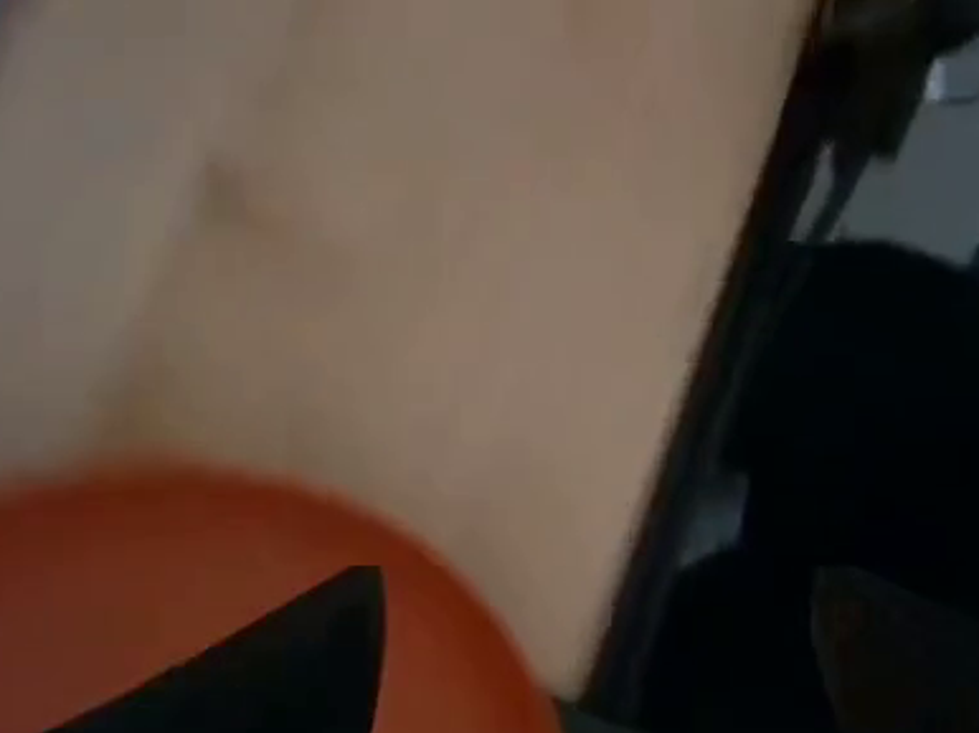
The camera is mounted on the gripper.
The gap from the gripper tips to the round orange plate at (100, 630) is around 148 mm.
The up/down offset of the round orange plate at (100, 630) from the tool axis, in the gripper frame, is 51 mm down.
